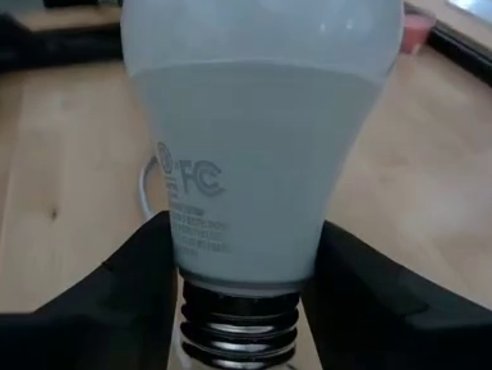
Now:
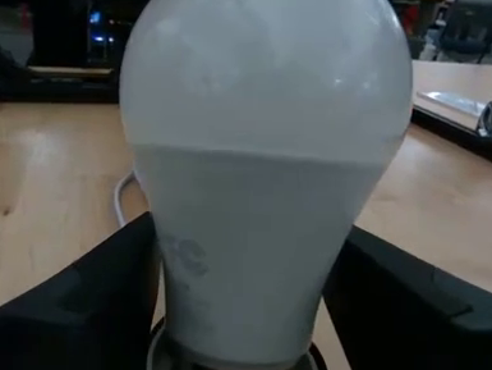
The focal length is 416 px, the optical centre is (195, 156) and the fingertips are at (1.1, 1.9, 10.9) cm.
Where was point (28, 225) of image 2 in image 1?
[75, 229]
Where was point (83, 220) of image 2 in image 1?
[119, 218]
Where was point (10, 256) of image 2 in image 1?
[67, 266]
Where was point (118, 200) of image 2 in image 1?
[143, 191]
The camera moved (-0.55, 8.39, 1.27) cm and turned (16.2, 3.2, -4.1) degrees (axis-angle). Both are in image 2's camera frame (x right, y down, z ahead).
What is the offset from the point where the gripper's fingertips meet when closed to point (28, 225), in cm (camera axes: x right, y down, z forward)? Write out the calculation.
Same point in image 1: (75, 229)
Lens distortion: small
Without the rotation = (75, 229) rotated by (-16.2, -3.2, 4.1) degrees = (26, 352)
Parallax in y = 352 − 225 = 127 px
Pixels from centre = 352 − 156 = 196 px
Depth = (focal length × move down − pixels from centre × move ahead) ÷ parallax = (416 × 8.39 − 196 × 1.27) ÷ 127 = (3490.24 − 248.92) ÷ 127 = 3241.32 ÷ 127 = 25.5 cm
Right of the camera = (x − centre x) × depth ÷ focal length = (28 − 195) × 25.5 ÷ 416 = -10.2 cm
Down from the camera = (y − centre y) × depth ÷ focal length = (225 − 156) × 25.5 ÷ 416 = 4.2 cm
From the fingertips = (right, down, depth) − fingertips = (-10.2, 4.2, 25.5) − (1.1, 1.9, 10.9) = (-11.3, 2.3, 14.6) cm
Between the fingers? no
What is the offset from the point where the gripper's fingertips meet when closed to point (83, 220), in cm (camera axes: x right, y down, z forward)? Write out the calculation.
Same point in image 1: (119, 218)
Lens distortion: small
Without the rotation = (119, 218) rotated by (-16.2, -3.2, 4.1) degrees = (78, 341)
Parallax in y = 341 − 220 = 121 px
Pixels from centre = 341 − 156 = 185 px
Depth = (focal length × move down − pixels from centre × move ahead) ÷ parallax = (416 × 8.39 − 185 × 1.27) ÷ 121 = (3490.24 − 234.95) ÷ 121 = 3255.29 ÷ 121 = 26.9 cm
Right of the camera = (x − centre x) × depth ÷ focal length = (83 − 195) × 26.9 ÷ 416 = -7.2 cm
Down from the camera = (y − centre y) × depth ÷ focal length = (220 − 156) × 26.9 ÷ 416 = 4.1 cm
From the fingertips = (right, down, depth) − fingertips = (-7.2, 4.1, 26.9) − (1.1, 1.9, 10.9) = (-8.3, 2.2, 16.0) cm
Between the fingers? no
